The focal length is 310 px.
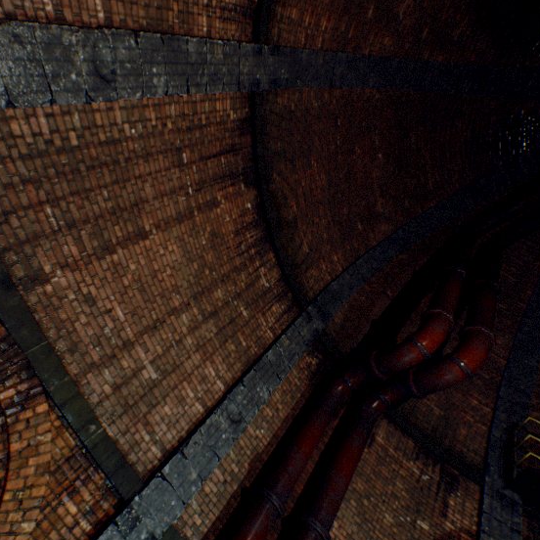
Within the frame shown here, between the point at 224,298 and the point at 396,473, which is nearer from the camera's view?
the point at 224,298

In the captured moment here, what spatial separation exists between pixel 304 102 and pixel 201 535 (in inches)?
334

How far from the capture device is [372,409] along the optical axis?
21.8 ft

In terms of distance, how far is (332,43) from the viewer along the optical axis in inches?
279

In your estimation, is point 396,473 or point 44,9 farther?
point 396,473

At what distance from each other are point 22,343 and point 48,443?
1.23m

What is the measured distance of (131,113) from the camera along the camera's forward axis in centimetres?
412

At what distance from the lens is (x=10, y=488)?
321 centimetres

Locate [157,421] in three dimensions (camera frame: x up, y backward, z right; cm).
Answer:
(-232, -464, -174)

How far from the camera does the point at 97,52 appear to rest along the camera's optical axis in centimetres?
336

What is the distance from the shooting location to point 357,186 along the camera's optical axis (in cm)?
930

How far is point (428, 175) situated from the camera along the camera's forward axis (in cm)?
1007

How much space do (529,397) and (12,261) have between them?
11.3 metres

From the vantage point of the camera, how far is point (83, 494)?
149 inches

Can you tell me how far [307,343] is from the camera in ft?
23.6

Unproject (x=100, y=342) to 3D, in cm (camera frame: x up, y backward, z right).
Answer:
(-101, -417, -234)

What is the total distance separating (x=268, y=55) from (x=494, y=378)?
9.76m

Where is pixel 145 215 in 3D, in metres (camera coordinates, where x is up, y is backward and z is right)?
(0.81, -4.63, -1.88)

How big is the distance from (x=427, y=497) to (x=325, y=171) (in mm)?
7862

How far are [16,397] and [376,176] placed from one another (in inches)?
377

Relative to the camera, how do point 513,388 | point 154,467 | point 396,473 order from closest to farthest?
point 154,467 → point 396,473 → point 513,388

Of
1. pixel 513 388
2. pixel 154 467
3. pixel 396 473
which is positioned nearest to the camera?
pixel 154 467
